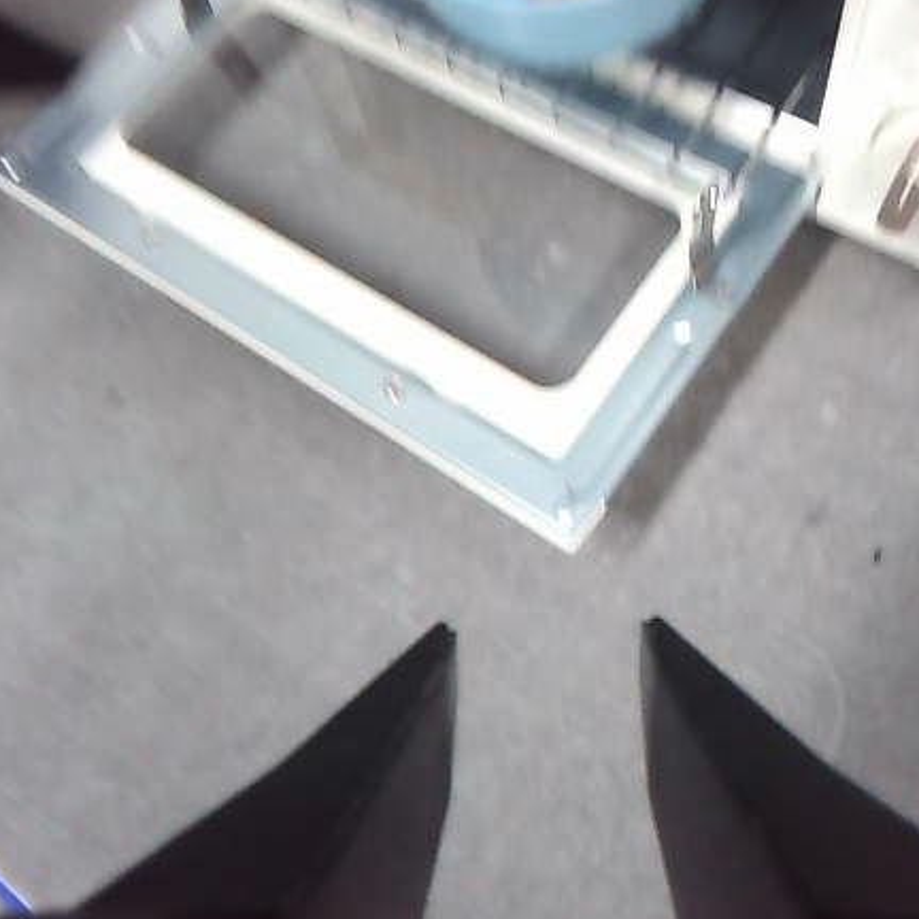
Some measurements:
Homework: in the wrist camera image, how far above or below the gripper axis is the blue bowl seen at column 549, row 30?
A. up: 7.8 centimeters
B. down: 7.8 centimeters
A.
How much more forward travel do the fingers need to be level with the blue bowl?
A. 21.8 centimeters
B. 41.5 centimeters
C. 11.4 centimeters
A.
